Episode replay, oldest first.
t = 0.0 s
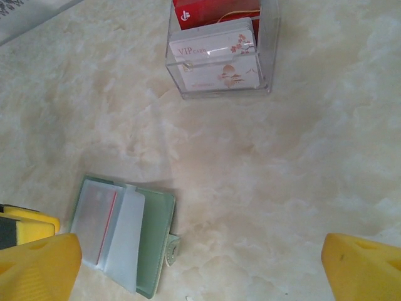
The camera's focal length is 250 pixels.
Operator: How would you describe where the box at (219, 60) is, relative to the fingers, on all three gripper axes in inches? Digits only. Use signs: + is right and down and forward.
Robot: 0.7, -2.0, 7.4
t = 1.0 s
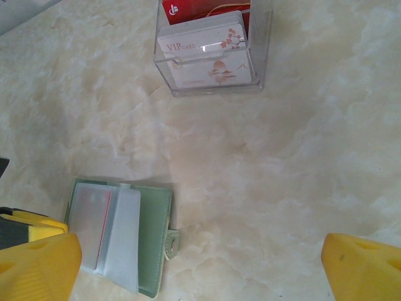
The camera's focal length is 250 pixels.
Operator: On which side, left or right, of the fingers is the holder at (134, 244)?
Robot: left
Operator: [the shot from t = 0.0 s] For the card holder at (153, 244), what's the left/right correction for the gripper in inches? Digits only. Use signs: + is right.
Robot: -1.9
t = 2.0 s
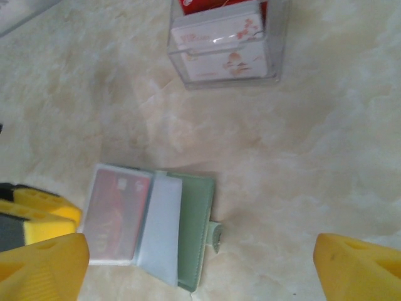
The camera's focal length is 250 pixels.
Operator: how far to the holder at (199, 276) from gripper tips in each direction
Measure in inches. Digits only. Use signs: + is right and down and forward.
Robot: 0.0, 4.9, 3.2
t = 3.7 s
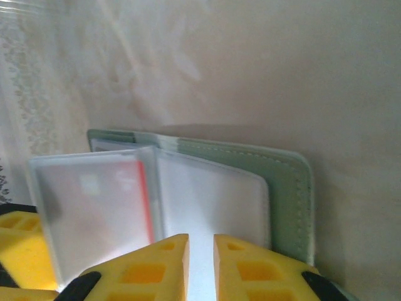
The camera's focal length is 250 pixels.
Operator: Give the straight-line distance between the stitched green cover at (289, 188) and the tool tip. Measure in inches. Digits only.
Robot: 1.6
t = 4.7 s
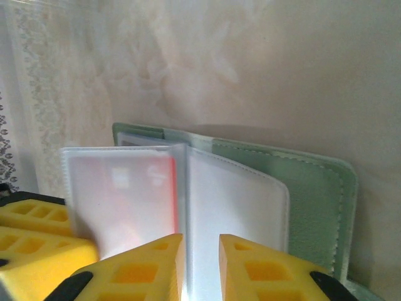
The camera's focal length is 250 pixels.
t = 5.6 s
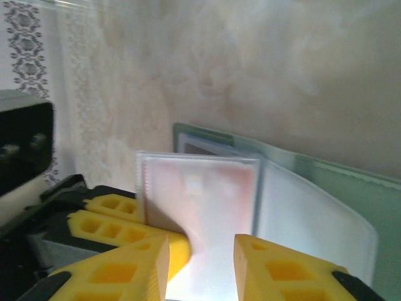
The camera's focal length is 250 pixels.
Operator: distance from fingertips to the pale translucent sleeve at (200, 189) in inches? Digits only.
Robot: 1.3
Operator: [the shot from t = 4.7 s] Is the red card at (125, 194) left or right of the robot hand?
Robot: left
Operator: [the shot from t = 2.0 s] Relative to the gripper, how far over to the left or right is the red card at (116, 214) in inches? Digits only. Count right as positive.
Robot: -3.2
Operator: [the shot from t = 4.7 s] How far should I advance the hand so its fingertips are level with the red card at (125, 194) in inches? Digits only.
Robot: 1.3
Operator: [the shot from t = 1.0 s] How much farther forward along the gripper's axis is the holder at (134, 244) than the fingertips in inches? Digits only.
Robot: 4.6
